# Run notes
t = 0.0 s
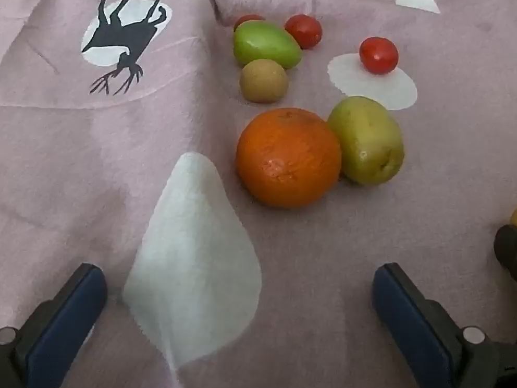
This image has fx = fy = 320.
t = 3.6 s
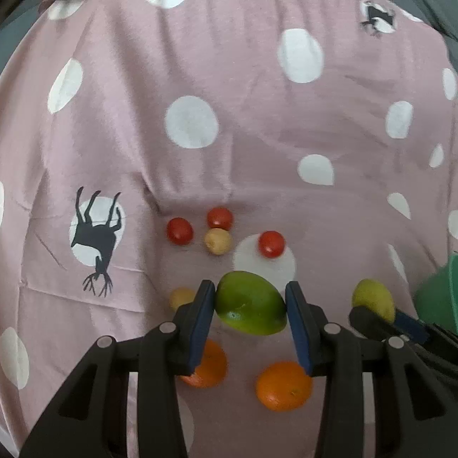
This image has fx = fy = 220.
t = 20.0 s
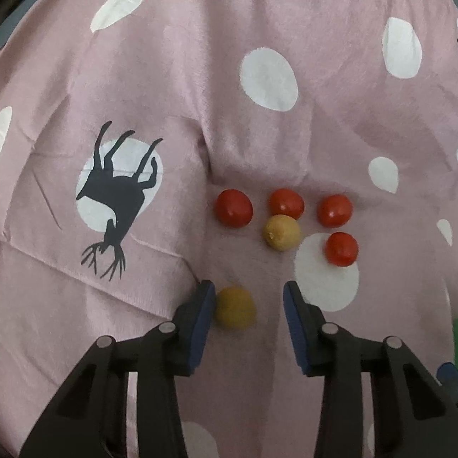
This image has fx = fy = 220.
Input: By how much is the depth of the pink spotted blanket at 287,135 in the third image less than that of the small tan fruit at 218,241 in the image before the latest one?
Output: 3.4 centimeters
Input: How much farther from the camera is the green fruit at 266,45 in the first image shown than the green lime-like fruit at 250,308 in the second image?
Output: 7.2 centimeters
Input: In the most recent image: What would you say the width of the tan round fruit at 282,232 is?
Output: About 2.9 centimeters
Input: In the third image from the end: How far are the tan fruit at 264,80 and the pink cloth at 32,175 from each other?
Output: About 13.1 centimeters
